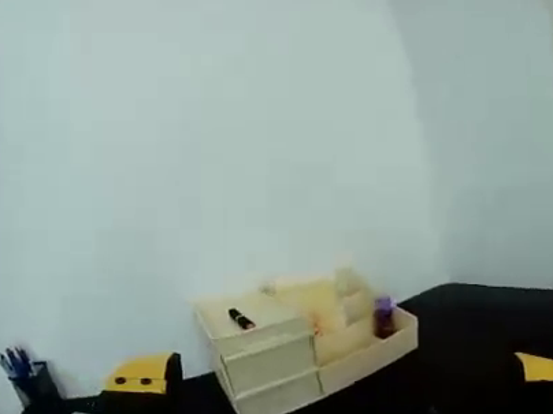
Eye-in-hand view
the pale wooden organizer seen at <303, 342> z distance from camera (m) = 0.359
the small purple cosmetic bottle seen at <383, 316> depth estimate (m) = 0.466
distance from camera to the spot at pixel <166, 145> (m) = 0.514
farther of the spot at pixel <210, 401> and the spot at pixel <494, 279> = spot at pixel <494, 279>
